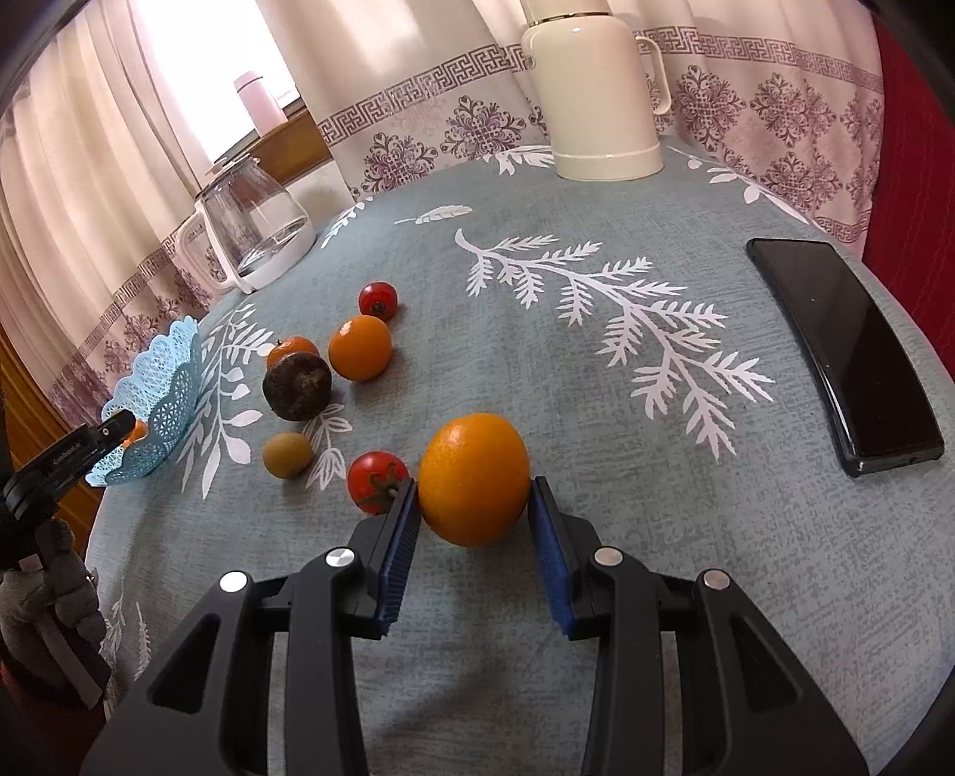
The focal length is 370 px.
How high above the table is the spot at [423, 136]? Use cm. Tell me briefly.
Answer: It's 6.3 cm up.
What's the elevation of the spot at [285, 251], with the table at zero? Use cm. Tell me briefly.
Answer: Its height is 1.8 cm.
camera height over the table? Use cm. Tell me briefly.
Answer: The camera is at 12.7 cm.
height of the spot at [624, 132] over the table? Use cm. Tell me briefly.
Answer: It's 4.5 cm up.
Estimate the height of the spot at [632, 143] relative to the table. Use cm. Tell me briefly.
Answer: It's 3.2 cm up.
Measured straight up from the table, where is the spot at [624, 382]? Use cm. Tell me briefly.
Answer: Its height is 0.0 cm.
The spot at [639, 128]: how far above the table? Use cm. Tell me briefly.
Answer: Its height is 4.6 cm.
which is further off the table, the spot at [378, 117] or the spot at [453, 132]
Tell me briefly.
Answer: The spot at [378, 117] is higher.
